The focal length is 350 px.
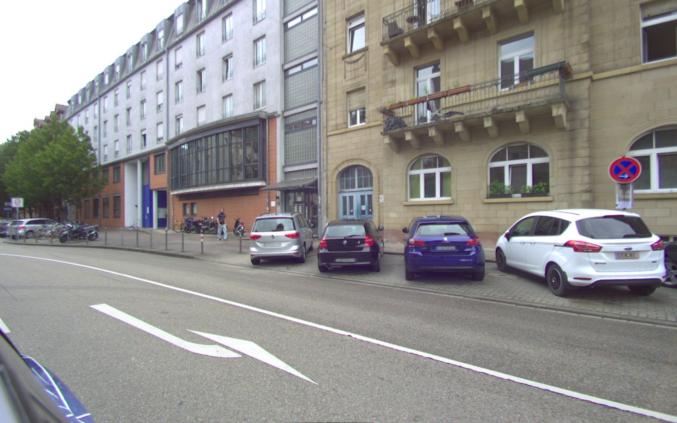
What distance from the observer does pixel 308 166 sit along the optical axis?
19.6 metres

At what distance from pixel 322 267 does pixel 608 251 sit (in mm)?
6178

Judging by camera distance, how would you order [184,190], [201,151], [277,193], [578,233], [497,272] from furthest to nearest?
1. [184,190]
2. [201,151]
3. [277,193]
4. [497,272]
5. [578,233]

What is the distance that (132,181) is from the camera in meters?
38.1

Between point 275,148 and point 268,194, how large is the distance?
277 cm

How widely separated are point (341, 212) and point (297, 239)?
24.1ft

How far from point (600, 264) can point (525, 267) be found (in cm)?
196

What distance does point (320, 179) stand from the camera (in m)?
18.5

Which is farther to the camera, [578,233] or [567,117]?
[567,117]

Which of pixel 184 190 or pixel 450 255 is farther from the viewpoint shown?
pixel 184 190

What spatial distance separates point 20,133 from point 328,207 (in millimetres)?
56317

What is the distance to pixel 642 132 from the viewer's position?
33.8ft

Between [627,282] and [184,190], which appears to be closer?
[627,282]

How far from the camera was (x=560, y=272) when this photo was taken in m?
6.52

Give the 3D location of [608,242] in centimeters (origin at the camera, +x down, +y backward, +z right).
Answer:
(53, -590, 461)

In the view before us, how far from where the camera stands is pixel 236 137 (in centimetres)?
2265

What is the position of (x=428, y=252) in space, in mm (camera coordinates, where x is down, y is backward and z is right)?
(902, -7667, 2083)

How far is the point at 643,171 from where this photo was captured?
7931mm

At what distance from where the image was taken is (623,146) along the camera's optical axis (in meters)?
10.6

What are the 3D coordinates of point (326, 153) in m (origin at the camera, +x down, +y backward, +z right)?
(-2.91, -18.51, -0.36)

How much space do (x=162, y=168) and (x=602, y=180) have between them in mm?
32623

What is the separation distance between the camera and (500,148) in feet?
41.6

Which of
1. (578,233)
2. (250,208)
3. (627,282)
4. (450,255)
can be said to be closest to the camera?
(627,282)
